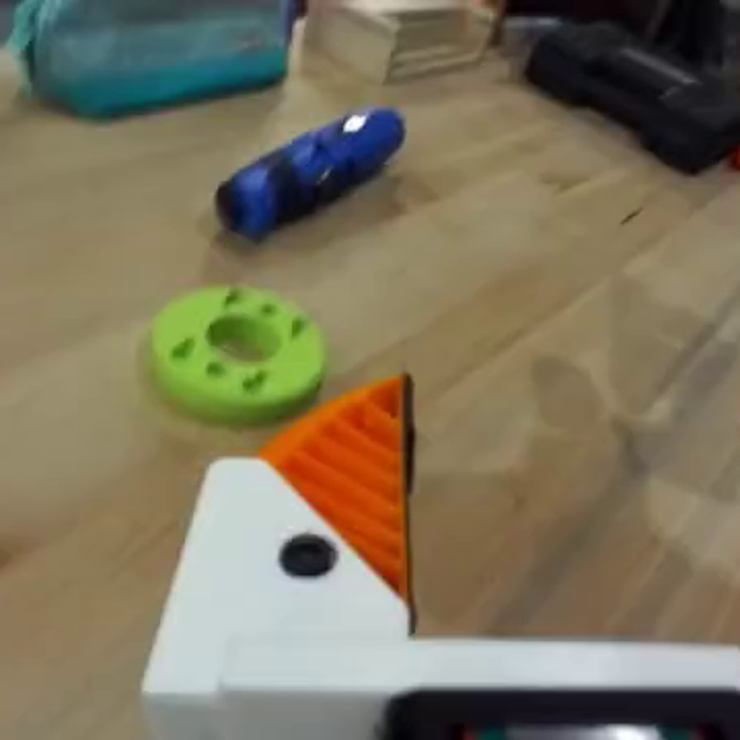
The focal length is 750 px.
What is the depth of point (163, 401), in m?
0.366
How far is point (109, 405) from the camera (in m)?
0.356
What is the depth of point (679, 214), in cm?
71.4
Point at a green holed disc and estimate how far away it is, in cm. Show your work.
Pixel: (235, 340)
Endpoints: (153, 355), (323, 355)
Size in the image = 323 − 153 = 170 px
Real size ≈ 8.5 cm
Depth = focal length × real size ÷ size in the image = 750 × 8.5 ÷ 170 = 37.5 cm
